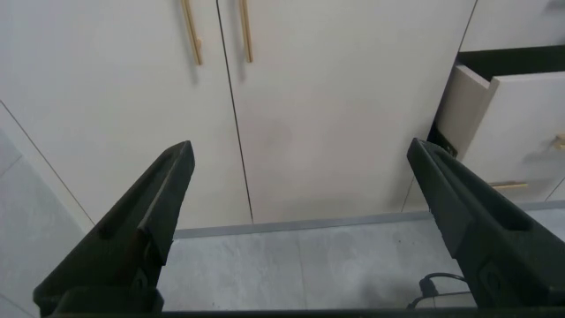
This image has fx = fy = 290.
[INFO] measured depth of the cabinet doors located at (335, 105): 21 inches
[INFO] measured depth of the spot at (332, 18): 17 inches
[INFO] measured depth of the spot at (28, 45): 16 inches
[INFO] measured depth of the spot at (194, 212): 26 inches
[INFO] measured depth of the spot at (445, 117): 23 inches
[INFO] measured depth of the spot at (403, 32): 18 inches
